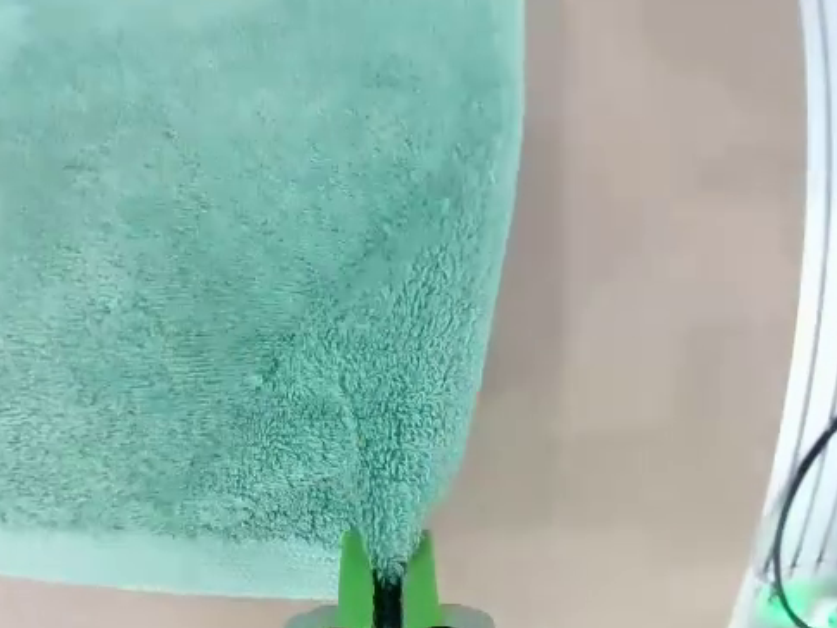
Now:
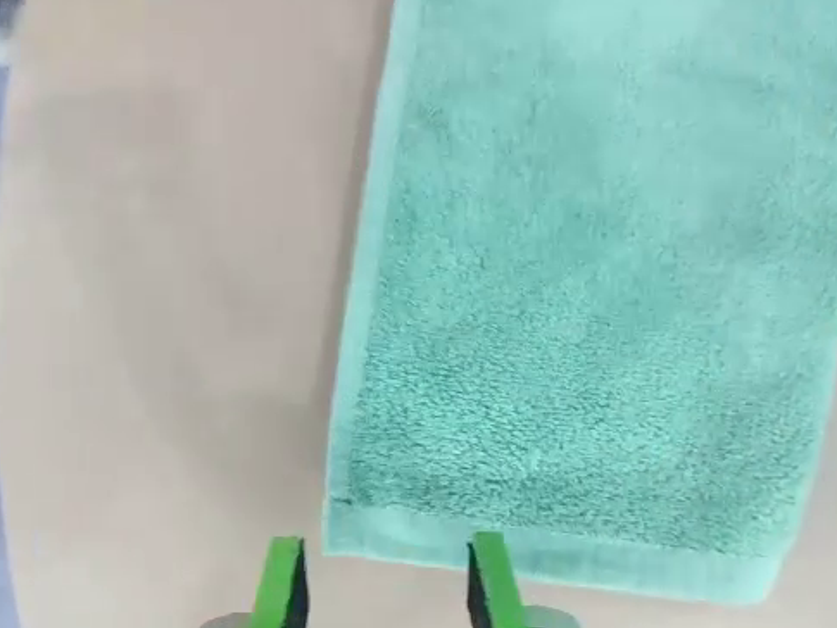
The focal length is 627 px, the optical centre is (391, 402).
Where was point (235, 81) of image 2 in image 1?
out of view
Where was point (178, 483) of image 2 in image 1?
out of view
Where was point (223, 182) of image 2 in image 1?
out of view
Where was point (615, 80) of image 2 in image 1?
out of view
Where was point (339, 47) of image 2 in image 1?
out of view
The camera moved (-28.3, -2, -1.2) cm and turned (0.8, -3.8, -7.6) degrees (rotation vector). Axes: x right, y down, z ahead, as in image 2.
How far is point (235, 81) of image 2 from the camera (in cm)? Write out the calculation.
Same point in image 1: out of view, so can't triangulate
Depth ≈ 17.2 cm
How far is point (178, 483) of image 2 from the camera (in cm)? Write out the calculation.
Same point in image 1: out of view, so can't triangulate
Depth ≈ 20.9 cm
